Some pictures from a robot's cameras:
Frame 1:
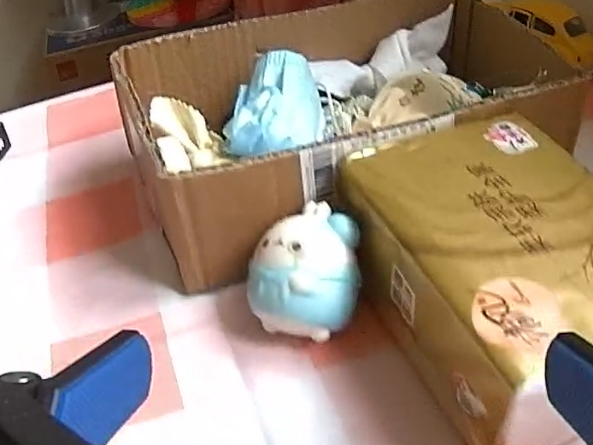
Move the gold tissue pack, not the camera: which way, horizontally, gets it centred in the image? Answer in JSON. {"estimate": "left"}
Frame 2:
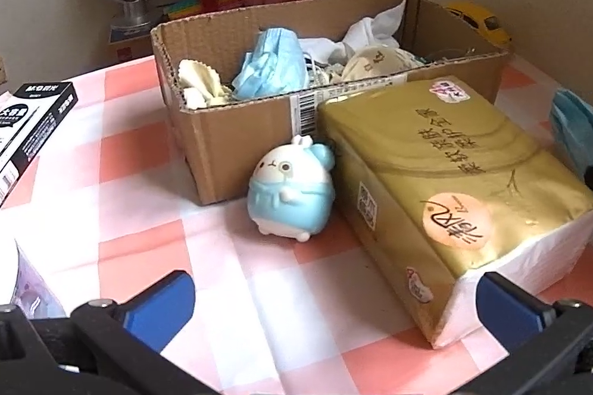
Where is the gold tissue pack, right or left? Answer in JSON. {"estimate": "right"}
